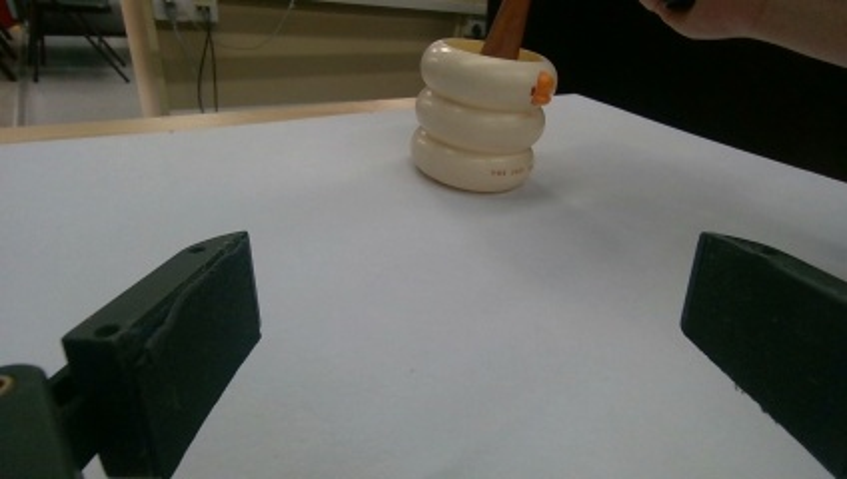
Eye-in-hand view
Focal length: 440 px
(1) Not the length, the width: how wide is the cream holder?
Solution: Roughly 3.9 inches.
